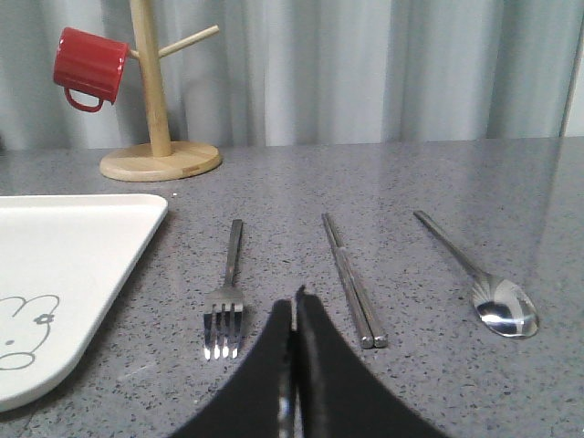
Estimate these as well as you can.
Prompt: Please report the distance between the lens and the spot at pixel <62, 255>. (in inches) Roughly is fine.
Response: 14 in.

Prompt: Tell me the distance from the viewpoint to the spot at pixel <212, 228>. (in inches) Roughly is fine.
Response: 16 in.

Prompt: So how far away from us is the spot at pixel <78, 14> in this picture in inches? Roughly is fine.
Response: 24 in.

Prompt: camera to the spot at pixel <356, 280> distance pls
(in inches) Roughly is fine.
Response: 12 in.

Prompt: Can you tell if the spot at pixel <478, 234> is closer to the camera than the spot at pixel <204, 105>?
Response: Yes.

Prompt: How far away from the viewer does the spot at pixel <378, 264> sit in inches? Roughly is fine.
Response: 13 in.

